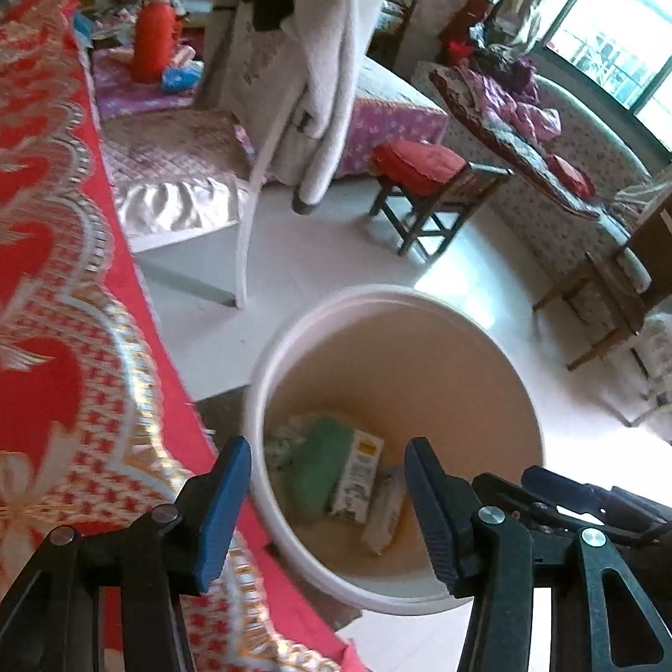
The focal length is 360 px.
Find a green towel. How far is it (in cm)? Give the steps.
Pixel: (320, 459)
Opposite edges: (292, 459), (339, 477)
Size in pixels = √((339 - 292)² + (477 - 459)²) = 50 px
True size ≈ 6.4 cm
Depth = focal length · true size / size in pixels = 360 · 6.4 / 50 = 46.1 cm
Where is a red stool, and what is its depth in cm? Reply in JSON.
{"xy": [428, 174], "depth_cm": 112.0}
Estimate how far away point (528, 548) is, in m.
0.06
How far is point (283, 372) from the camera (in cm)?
30.2
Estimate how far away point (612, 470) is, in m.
1.27
